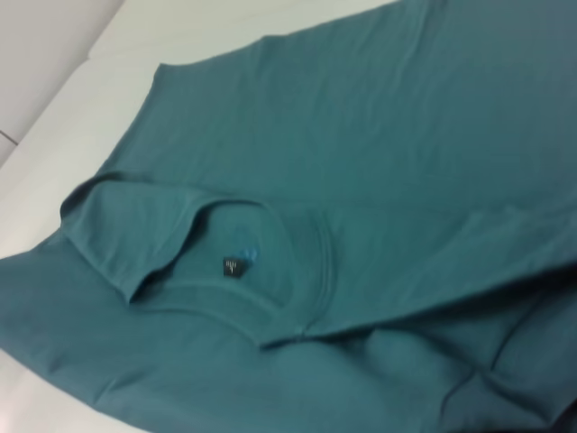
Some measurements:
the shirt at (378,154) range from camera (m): 0.379
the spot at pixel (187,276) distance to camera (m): 0.415
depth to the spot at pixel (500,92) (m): 0.344
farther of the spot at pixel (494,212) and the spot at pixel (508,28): spot at pixel (508,28)
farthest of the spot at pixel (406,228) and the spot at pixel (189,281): spot at pixel (189,281)
